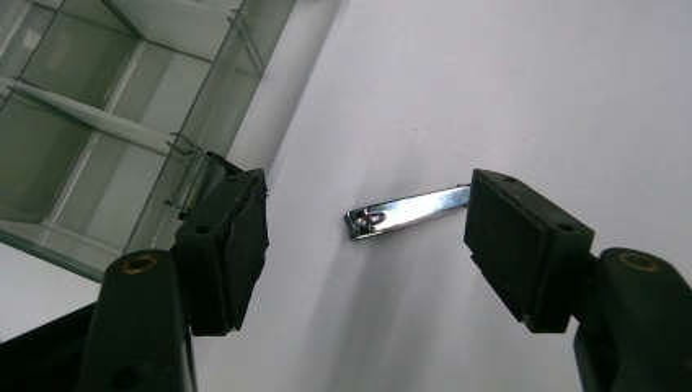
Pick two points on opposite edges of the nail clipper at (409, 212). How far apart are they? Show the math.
Actual size ~ 1.1 cm
Endpoints: (405, 198), (412, 223)
Size in pixels = sqrt((412 - 405)**2 + (223 - 198)**2) = 26 px
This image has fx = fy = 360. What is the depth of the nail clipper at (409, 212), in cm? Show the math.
Distance from the camera = focal length * actual size / size in pixels = 360 * 1.1 / 26 = 15.2 cm
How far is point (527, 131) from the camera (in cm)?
15.4
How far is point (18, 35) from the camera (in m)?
0.17
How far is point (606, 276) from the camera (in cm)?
6.5
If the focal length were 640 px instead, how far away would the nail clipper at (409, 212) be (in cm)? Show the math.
Distance from the camera = focal length * actual size / size in pixels = 640 * 1.1 / 26 = 27.1 cm
